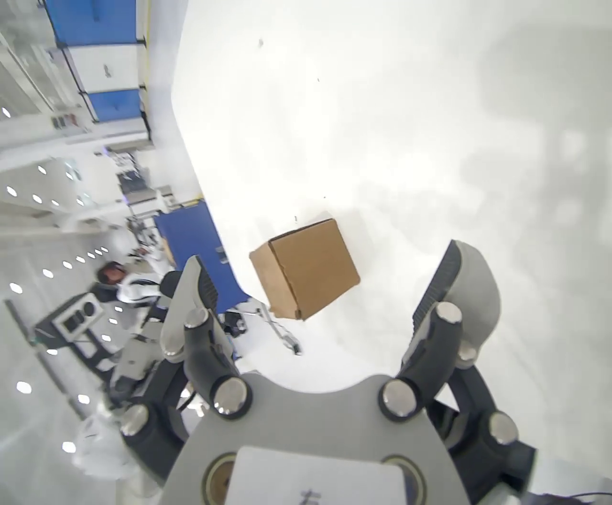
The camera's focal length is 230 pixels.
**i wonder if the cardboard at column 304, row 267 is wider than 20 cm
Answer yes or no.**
No

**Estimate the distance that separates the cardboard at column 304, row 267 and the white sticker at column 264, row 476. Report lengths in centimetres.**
19

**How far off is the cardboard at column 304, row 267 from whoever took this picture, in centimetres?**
23

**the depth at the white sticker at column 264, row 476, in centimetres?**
4

